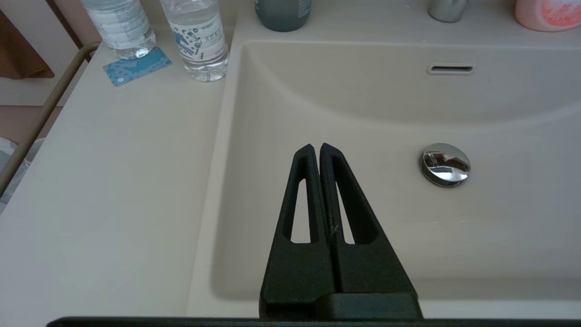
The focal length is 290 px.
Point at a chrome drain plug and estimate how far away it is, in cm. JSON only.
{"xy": [445, 162], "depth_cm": 42.1}
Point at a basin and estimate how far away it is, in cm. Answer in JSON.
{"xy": [483, 235], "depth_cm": 36.9}
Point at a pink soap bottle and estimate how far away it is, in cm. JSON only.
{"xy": [543, 15], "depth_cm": 38.5}
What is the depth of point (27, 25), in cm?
50.9
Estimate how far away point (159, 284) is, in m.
0.275
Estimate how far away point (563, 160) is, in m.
0.409
